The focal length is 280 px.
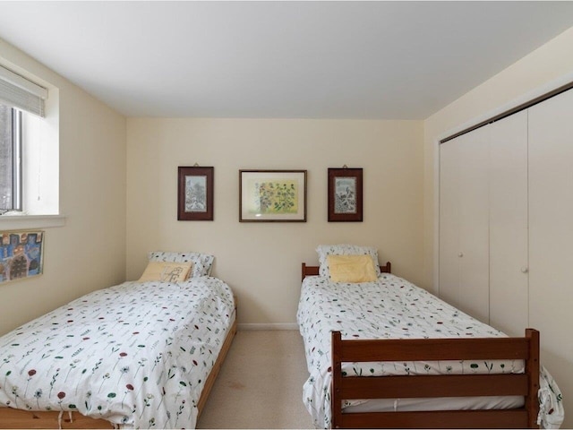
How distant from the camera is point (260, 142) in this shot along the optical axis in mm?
3199

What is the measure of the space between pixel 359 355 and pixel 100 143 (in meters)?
2.95

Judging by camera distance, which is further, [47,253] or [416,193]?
[416,193]

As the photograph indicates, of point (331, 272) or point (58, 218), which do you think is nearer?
point (58, 218)

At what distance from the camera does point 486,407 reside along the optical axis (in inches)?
53.3

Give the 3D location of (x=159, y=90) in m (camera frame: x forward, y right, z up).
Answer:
(2.46, -1.12, 1.10)

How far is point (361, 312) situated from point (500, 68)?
207 cm

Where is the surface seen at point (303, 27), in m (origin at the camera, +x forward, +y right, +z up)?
(1.59, 0.09, 1.07)

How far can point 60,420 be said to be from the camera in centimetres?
128

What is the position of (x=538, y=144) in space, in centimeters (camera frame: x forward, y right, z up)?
(182, 165, 46)

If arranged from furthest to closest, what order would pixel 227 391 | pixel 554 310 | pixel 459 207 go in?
pixel 459 207 → pixel 227 391 → pixel 554 310

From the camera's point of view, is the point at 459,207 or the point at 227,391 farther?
the point at 459,207

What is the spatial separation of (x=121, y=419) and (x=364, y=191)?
284cm

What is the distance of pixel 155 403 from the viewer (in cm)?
125

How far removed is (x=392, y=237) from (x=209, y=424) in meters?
2.50

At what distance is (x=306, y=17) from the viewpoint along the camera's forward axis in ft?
4.95

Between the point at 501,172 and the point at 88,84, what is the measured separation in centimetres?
344

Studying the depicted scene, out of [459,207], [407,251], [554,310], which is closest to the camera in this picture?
[554,310]

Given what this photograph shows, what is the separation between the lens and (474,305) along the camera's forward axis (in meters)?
2.43

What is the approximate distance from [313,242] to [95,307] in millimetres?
2120

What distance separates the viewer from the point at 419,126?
326 centimetres

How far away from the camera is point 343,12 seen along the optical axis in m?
1.47

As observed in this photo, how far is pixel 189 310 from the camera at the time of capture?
207 centimetres
